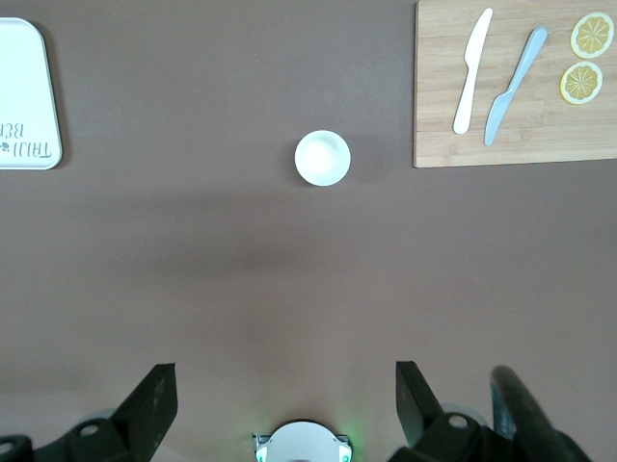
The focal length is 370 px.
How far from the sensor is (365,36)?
1.805ft

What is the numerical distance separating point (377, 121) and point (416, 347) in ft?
1.330

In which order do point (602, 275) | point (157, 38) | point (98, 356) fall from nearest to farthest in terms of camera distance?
point (157, 38) < point (602, 275) < point (98, 356)

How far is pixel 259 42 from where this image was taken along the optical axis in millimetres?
556

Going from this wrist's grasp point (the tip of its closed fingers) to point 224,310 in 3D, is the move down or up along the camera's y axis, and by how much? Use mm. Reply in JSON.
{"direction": "down", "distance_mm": 80}

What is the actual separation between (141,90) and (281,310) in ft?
1.401

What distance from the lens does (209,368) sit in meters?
0.697

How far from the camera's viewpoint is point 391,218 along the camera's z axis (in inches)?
24.34

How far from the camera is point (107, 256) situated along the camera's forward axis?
0.647 metres

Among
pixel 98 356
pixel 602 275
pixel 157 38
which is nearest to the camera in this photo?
pixel 157 38

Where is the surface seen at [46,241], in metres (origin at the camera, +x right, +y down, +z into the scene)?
(-0.459, 0.015, 0.643)

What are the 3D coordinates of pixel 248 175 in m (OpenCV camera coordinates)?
(-0.102, -0.093, 0.607)

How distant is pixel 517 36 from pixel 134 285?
73.1cm

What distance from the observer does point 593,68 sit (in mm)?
546

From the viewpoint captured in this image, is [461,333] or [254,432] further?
[254,432]

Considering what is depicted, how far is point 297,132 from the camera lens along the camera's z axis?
58.8 centimetres

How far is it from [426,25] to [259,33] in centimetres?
24.4

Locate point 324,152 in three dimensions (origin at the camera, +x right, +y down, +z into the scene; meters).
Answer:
(0.019, -0.115, 0.535)

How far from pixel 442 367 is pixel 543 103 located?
1.560 ft

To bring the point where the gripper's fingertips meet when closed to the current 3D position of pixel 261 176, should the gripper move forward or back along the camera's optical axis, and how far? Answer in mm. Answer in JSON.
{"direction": "forward", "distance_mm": 443}

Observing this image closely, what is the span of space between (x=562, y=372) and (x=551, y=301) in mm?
148

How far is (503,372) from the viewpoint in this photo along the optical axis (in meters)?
0.134

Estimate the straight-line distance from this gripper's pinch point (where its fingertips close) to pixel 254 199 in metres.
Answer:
0.473

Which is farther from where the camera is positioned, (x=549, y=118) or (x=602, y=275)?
(x=602, y=275)

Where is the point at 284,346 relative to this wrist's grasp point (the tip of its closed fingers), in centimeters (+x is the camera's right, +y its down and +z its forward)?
(-3.7, 15.0, 51.9)

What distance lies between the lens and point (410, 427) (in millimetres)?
128
